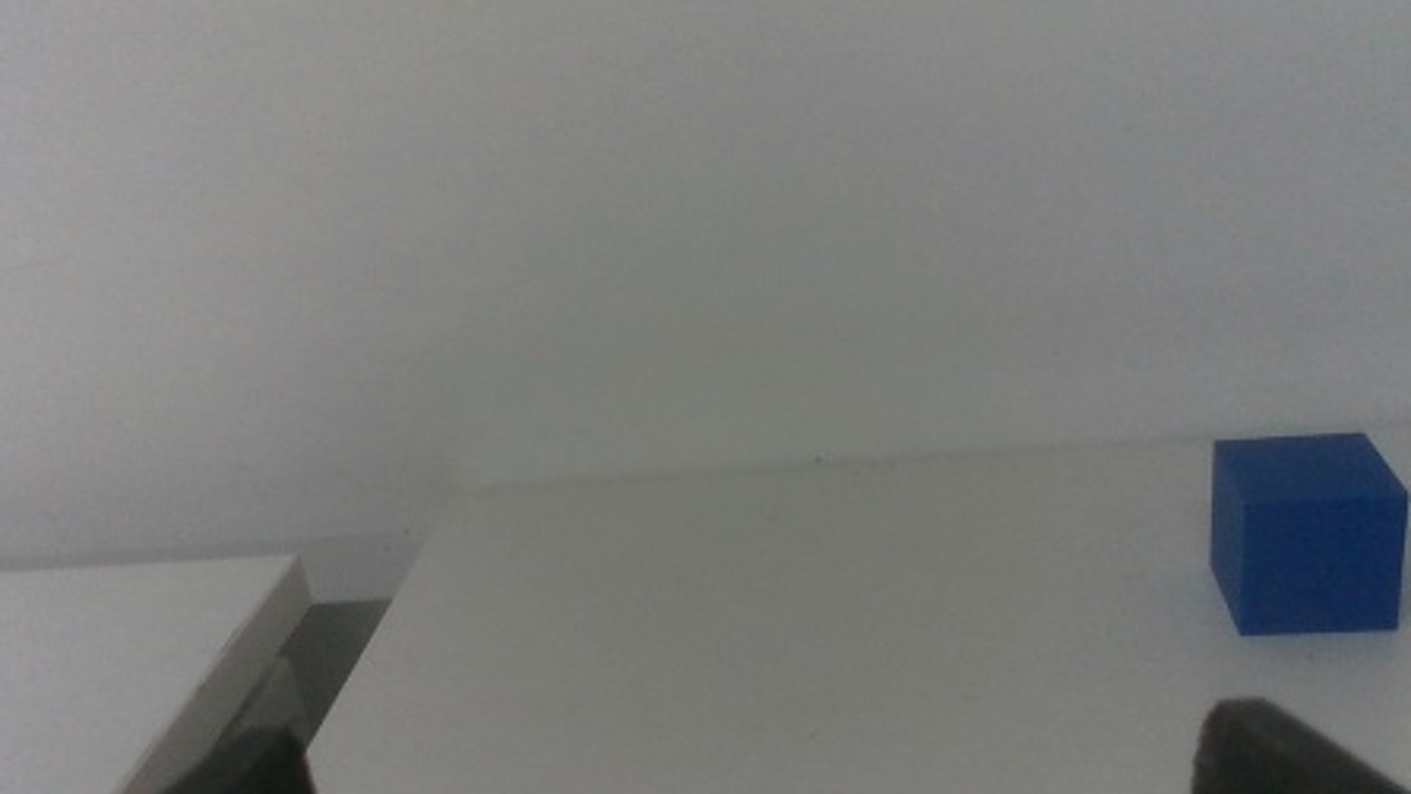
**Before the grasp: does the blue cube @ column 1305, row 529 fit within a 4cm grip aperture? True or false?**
False.

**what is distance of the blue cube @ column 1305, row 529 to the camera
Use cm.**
46.6cm.

